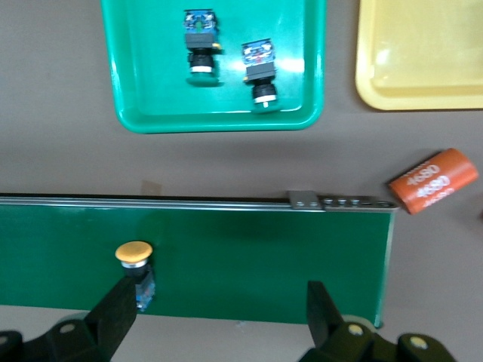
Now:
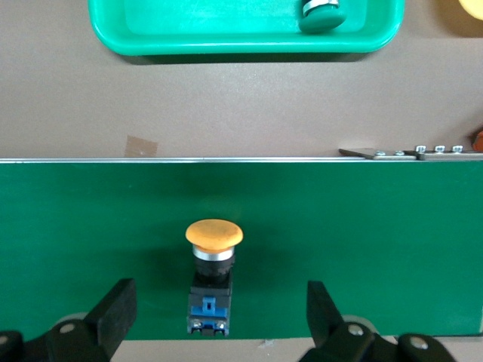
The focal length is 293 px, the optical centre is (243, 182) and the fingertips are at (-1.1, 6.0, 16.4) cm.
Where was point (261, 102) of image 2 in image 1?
[230, 160]
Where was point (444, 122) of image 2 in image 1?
[365, 173]
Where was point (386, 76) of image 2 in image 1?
[320, 141]
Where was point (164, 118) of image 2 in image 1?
[166, 169]
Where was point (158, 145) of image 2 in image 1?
[162, 186]
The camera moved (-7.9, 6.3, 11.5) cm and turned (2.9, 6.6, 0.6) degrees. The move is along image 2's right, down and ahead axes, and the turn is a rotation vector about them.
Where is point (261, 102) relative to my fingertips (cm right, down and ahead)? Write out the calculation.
Same point in image 1: (230, 160)
Lens distortion: small
With the camera's turn undone = (230, 160) rotated by (-2.9, -6.6, -0.6) degrees = (196, 175)
Parallax in y = 175 - 102 = 73 px
Pixels from centre = 175 - 182 = -7 px
Depth = (focal length * move down - pixels from centre * move ahead) / parallax = (293 * 6.3 - (-7) * 11.5) / 73 = (1845.9 - (-80.5)) / 73 = 1926.4 / 73 = 26.4 cm
Right of the camera = (x - centre x) * depth / focal length = (261 - 243) * 26.4 / 293 = 1.6 cm
Down from the camera = (y - centre y) * depth / focal length = (102 - 182) * 26.4 / 293 = -7.2 cm
From the fingertips = (right, down, depth) - fingertips = (1.6, -7.2, 26.4) - (-1.1, 6.0, 16.4) = (2.7, -13.2, 10.0) cm
If I closed now, would that point be between the fingertips? no
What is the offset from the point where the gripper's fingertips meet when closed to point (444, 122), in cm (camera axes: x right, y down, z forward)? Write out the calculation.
Same point in image 1: (365, 173)
Lens distortion: small
With the camera's turn undone = (365, 173) rotated by (-2.9, -6.6, -0.6) degrees = (327, 187)
Parallax in x = 327 - 444 = -117 px
Pixels from centre = 327 - 243 = 84 px
Depth = (focal length * move right - pixels from centre * move ahead) / parallax = (293 * (-7.9) - 84 * 11.5) / (-117) = (-2314.7 - 966) / (-117) = -3280.7 / (-117) = 28.0 cm
Right of the camera: about 19.4 cm
Down from the camera: about -5.8 cm
From the fingertips = (right, down, depth) - fingertips = (19.4, -5.8, 28.0) - (-1.1, 6.0, 16.4) = (20.5, -11.8, 11.6) cm
If I closed now, would that point be between the fingertips? no
